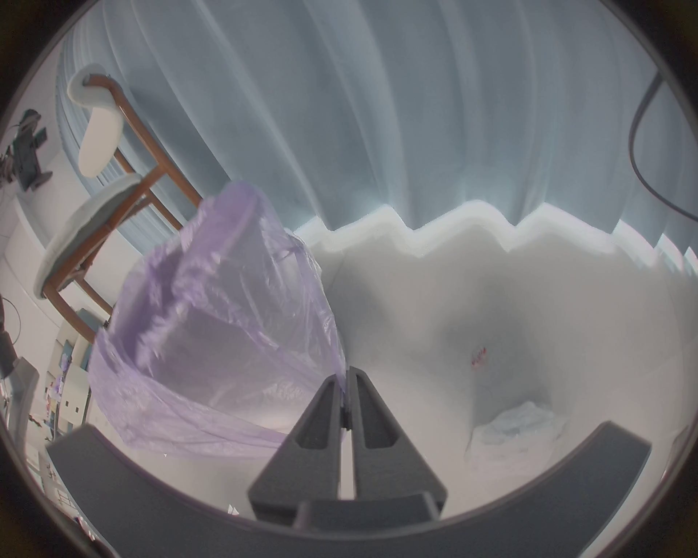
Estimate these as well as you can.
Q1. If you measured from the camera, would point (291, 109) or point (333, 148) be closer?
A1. point (291, 109)

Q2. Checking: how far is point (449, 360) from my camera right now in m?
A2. 0.217

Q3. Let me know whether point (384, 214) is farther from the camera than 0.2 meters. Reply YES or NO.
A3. YES.

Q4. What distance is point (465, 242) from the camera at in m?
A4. 0.327

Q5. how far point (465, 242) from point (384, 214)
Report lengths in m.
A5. 0.207

